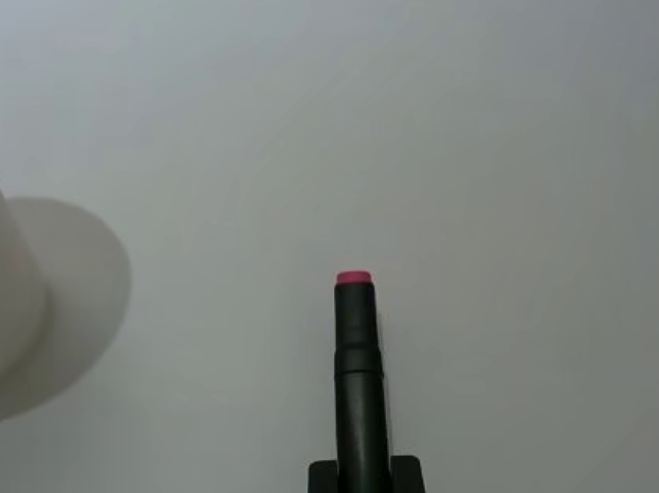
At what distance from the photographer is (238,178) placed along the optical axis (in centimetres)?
26.5

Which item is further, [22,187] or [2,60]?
[2,60]

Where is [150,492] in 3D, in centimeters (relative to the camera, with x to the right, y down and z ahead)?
(-5.6, 7.7, 18.7)

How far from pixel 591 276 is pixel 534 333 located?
1.41 inches

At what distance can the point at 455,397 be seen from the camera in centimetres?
21.0

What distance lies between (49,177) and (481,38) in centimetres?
21.5

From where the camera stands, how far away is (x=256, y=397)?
209 mm

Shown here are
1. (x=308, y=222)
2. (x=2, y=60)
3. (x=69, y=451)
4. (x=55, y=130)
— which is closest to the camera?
(x=69, y=451)

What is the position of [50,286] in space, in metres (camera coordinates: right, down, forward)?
(-0.104, 0.015, 0.232)

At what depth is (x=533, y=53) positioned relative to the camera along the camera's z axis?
1.009 feet

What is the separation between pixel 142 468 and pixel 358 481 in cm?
7.5

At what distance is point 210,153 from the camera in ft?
0.90

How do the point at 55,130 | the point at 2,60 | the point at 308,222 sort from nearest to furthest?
the point at 308,222 < the point at 55,130 < the point at 2,60

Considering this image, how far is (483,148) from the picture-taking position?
0.903 ft

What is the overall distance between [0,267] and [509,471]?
0.560 feet

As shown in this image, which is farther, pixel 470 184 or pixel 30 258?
pixel 470 184

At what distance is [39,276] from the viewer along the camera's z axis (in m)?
0.22

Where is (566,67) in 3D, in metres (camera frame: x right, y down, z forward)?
(0.115, -0.087, 0.302)

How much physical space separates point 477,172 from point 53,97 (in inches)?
7.85

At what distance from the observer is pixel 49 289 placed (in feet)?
0.76

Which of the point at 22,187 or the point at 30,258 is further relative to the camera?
the point at 22,187

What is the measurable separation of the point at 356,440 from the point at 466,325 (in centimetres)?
7.8

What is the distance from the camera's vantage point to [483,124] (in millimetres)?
283
